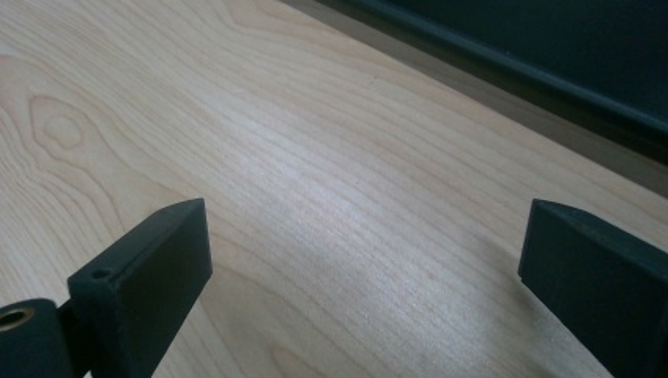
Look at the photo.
At what distance from the camera does pixel (43, 66) appear? A rough figure will do. Say it as you would aloud.

eighteen centimetres

At what distance from the camera does pixel (166, 161) appear? A rough figure will do. Say it as you would aloud.

fourteen centimetres

At what distance from the camera does pixel (92, 174) appear? A rough figure will do. Say it as you would aloud.

fourteen centimetres

At what distance from the camera does pixel (74, 55) appear? A rough figure will do. Say it as you would aloud.

eighteen centimetres

At what distance from the camera does pixel (76, 156) appear? A rough figure will do. Say it as you would aloud.

fifteen centimetres

At what distance from the camera does pixel (445, 317) appear? A rough figure will do. Say it as you would aloud.

eleven centimetres

